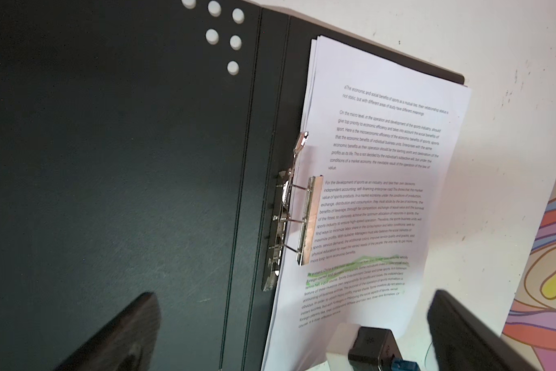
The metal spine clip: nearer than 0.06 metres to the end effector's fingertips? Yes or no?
no
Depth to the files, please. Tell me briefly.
0.278 metres or so.
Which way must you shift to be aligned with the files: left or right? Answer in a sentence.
That's right.
